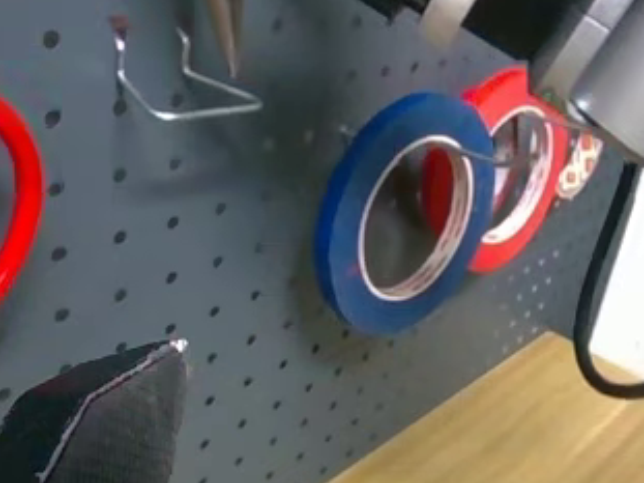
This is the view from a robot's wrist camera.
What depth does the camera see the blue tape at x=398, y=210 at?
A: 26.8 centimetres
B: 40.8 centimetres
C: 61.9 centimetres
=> B
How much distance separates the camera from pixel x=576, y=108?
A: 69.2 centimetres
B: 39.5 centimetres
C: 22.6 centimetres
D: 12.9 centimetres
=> C
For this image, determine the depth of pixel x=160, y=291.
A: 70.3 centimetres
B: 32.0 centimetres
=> B
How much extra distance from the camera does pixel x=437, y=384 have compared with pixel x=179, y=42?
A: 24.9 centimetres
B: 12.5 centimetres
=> A
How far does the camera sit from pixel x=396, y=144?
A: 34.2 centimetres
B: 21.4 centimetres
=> A
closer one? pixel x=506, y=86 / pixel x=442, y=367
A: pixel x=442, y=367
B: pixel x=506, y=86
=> B
